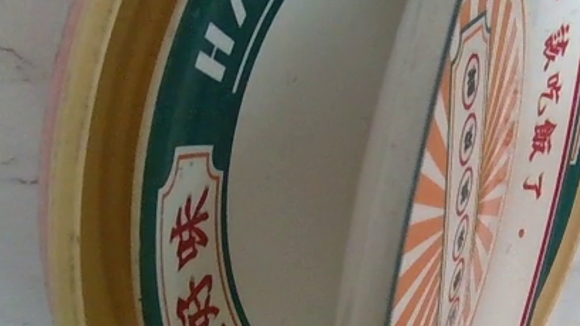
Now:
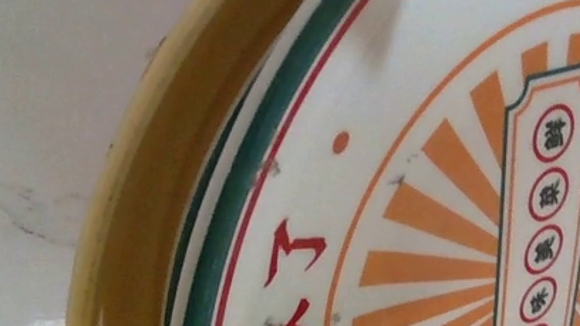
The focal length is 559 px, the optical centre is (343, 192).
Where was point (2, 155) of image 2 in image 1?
out of view
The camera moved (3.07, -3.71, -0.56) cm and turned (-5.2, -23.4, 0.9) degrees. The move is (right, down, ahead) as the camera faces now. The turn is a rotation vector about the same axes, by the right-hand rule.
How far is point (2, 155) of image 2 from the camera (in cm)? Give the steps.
Same point in image 1: out of view, so can't triangulate
Depth by eye ≈ 10.6 cm
